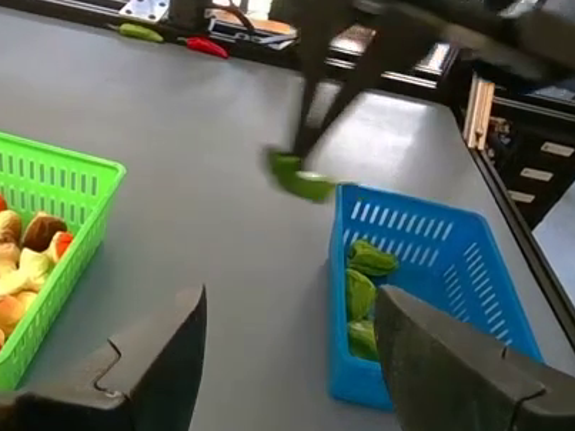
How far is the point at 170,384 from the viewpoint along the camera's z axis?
0.074m

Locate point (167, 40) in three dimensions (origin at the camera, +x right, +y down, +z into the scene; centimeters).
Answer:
(-15.4, -22.4, 58.7)

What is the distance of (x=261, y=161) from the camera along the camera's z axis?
435 millimetres

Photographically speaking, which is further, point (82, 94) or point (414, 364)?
point (82, 94)

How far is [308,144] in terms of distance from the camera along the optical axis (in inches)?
8.44

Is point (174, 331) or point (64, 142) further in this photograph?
point (64, 142)

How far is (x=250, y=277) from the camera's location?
32.3 centimetres

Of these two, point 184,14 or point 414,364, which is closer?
point 414,364

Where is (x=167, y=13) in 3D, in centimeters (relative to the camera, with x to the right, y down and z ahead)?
(-15.7, -26.4, 59.8)

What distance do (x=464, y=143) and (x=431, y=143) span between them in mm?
50

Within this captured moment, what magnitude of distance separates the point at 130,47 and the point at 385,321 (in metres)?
0.547

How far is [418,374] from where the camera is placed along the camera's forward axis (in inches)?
3.28

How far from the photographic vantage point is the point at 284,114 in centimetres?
51.4

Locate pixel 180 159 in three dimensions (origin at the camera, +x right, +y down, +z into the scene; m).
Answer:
(-0.096, -0.050, 0.406)

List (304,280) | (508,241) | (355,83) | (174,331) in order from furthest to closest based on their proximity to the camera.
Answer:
(508,241)
(304,280)
(355,83)
(174,331)

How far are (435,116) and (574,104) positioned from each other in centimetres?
24.9

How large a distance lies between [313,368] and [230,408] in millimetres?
59

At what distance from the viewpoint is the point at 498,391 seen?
0.062 metres

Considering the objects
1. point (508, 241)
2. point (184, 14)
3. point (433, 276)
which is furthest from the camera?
point (184, 14)

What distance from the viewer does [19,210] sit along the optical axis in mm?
302

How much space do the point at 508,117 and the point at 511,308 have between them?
17.88 inches

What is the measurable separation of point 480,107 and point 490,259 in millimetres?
317

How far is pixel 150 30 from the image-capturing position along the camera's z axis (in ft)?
1.885
